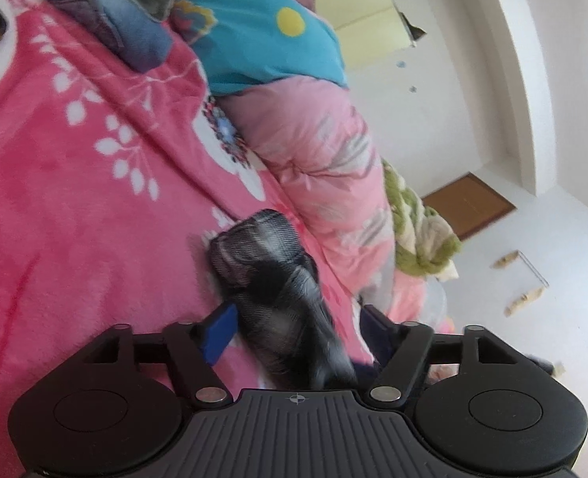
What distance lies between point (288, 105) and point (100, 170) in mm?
358

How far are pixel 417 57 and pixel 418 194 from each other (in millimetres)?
1519

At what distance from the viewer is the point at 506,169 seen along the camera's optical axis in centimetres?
264.8

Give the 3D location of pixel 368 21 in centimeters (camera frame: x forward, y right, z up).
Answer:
(170.0, 54.0, 161.8)

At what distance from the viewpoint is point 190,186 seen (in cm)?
23.2

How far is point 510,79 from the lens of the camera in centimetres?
171.6

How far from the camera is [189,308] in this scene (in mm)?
157

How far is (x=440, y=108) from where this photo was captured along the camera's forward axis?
100.21 inches

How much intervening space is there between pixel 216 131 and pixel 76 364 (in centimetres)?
37.4

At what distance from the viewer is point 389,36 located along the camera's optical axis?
1.783 metres

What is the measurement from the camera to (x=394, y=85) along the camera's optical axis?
94.55 inches

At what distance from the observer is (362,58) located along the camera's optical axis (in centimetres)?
190.7

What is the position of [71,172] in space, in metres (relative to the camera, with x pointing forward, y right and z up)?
(0.110, -0.108, 0.032)

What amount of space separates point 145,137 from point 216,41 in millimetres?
262

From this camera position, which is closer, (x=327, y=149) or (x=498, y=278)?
(x=327, y=149)

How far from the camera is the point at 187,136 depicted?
26.7 cm

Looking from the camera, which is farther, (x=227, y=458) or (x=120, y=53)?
(x=120, y=53)

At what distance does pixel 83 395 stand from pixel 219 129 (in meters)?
0.406

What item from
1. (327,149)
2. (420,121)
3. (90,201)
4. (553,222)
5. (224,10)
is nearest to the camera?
(90,201)

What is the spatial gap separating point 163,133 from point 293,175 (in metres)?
0.362

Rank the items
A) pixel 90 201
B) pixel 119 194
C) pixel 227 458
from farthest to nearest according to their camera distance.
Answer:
pixel 119 194 > pixel 90 201 > pixel 227 458

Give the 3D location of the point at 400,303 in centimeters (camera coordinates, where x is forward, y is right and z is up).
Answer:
(78.7, 30.1, -18.3)

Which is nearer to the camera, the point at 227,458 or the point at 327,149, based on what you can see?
the point at 227,458
